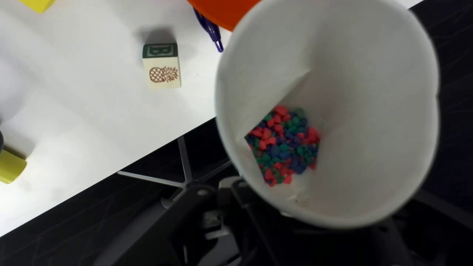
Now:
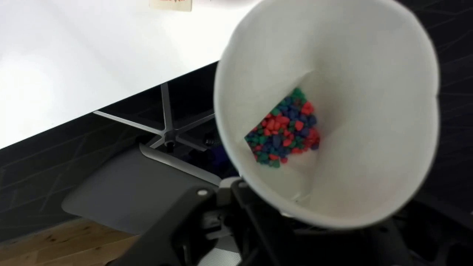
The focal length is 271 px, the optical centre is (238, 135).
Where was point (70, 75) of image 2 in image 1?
[93, 147]
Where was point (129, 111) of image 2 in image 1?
[151, 169]
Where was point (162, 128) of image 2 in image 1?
[183, 181]
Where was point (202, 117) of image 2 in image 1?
[218, 166]
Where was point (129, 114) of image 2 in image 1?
[151, 171]
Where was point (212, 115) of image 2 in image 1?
[227, 162]
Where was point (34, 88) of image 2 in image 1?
[66, 160]
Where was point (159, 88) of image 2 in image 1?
[177, 143]
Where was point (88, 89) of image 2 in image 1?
[108, 156]
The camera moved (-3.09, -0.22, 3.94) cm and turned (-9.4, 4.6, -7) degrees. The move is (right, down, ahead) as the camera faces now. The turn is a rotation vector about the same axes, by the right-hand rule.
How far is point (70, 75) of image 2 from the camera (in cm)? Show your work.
Match in image 1: (93, 147)
Lens distortion: small
With the camera's turn undone = (93, 147) rotated by (9.4, -4.6, 7) degrees = (64, 82)
Disparity in y = 82 − 75 = 7 px, too small to triangulate
Depth ≈ 25.5 cm
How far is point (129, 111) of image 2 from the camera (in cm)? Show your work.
Match in image 1: (151, 169)
Lens distortion: small
With the camera's turn undone = (151, 169) rotated by (9.4, -4.6, 7) degrees = (126, 112)
Disparity in x = 126 − 129 = -3 px, too small to triangulate
Depth ≈ 127.2 cm
